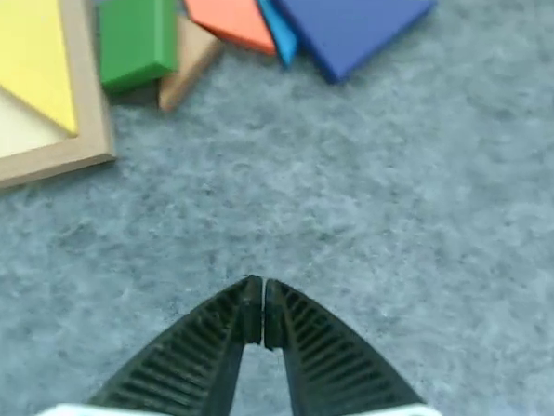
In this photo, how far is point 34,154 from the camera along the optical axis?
16.8cm

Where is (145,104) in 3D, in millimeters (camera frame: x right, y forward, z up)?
(-54, 174, 42)

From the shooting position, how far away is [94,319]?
0.545ft

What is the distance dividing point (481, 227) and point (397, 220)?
0.03m

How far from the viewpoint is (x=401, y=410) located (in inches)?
3.00

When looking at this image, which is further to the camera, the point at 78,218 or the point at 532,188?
the point at 78,218

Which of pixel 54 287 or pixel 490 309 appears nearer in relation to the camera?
pixel 490 309

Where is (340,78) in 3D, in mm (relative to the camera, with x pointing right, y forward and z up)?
(24, 158, 49)

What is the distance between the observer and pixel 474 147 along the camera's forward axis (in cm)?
15.6

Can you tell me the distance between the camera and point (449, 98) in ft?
0.52

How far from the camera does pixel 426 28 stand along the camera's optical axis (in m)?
0.16

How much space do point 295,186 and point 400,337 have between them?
0.222 feet

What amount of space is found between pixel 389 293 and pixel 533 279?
0.05 meters

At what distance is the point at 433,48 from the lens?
162 millimetres

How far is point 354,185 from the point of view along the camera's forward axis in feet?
0.52

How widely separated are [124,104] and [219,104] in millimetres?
40

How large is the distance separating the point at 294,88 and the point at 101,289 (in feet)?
0.36

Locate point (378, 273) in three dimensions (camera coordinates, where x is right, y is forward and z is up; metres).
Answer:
(0.038, 0.155, -0.024)

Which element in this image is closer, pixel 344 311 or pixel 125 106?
pixel 344 311

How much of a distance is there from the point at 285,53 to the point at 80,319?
0.428ft

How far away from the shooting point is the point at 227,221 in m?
0.16
